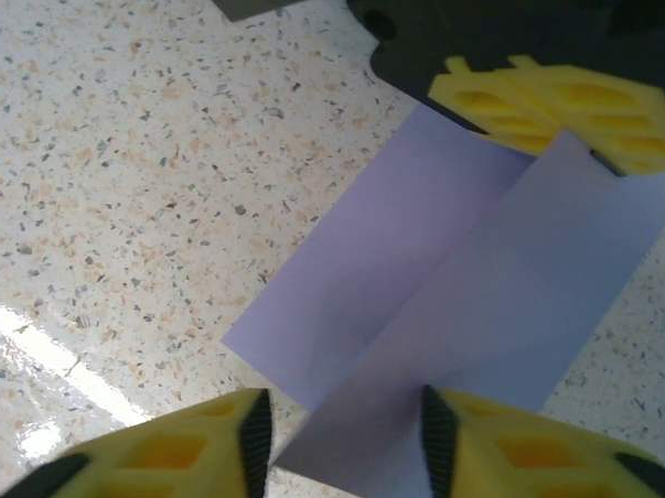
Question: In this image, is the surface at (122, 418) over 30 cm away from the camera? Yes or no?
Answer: No.

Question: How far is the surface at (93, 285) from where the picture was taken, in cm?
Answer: 14 cm.

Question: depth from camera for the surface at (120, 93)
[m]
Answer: 0.15 m.

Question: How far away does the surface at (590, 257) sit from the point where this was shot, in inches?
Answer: 4 in.

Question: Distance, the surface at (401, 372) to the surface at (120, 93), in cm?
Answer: 13 cm.

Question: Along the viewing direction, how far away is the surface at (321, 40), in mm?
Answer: 156 mm.

